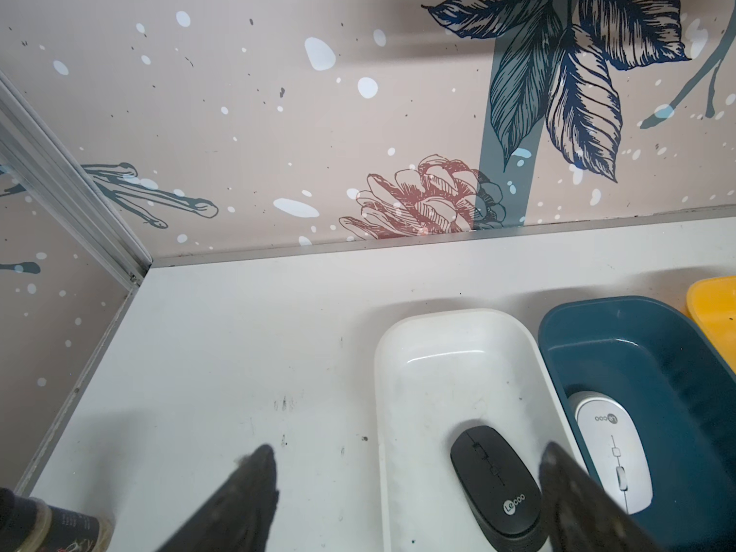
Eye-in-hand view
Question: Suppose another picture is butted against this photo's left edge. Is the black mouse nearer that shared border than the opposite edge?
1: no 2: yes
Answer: 1

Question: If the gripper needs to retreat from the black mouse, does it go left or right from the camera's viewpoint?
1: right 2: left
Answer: 2

